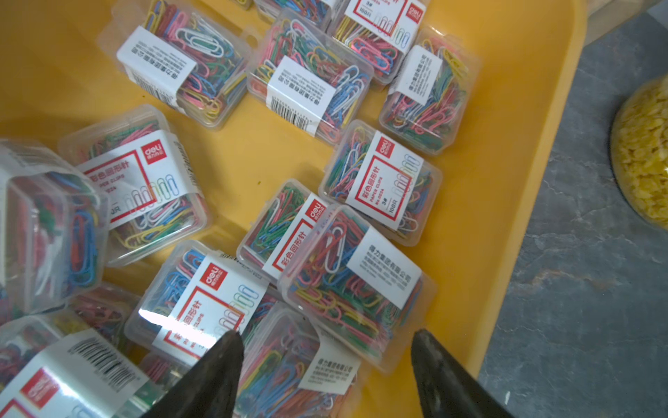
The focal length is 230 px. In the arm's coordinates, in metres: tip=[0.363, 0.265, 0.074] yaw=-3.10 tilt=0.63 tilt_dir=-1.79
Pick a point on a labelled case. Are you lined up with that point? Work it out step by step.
Labelled case: at (54, 209)
Going straight down, the gripper lands at: (322, 328)
Error right in the image ~ -0.111 m
Error up in the image ~ 0.049 m
Image right, in the arm's axes = (cos(yaw), sin(yaw)) = (cos(-3.10), sin(-3.10)) = (-0.999, -0.042)
Image up, in the arm's axes = (-sin(yaw), cos(yaw)) = (0.042, -0.999)
Move = error right * image right + error up * image up = -0.111 * (-0.999, -0.042) + 0.049 * (0.042, -0.999) = (0.113, -0.044) m
Goal = tip + move = (0.363, 0.265) + (0.113, -0.044) = (0.476, 0.221) m
Distance to move = sqrt(0.113**2 + (-0.044)**2) = 0.121 m
Lined up (within 0.02 m)? 0.121 >= 0.02, so no
